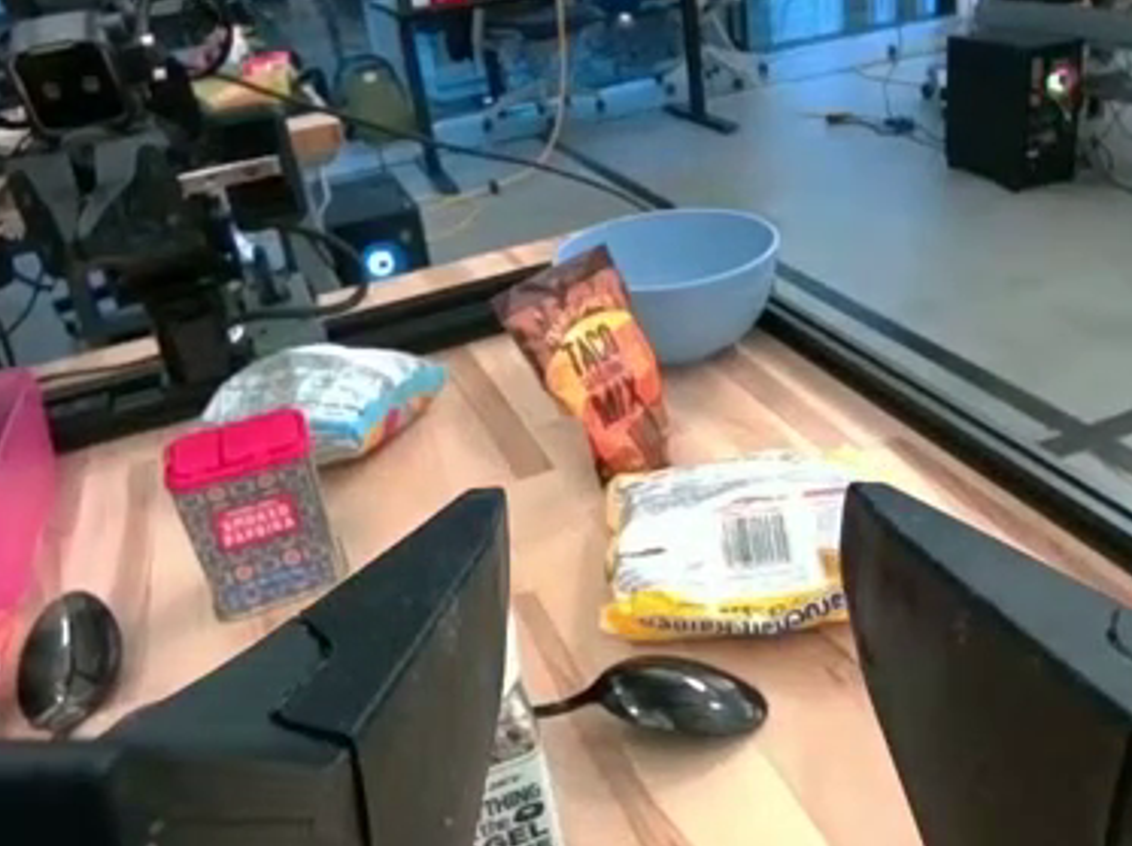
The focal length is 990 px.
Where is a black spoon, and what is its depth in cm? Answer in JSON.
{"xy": [71, 653], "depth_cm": 42.9}
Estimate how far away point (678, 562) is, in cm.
42.3
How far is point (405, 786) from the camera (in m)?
0.07
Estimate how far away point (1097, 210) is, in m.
3.20
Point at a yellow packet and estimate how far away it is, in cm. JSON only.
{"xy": [723, 529], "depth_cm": 43.2}
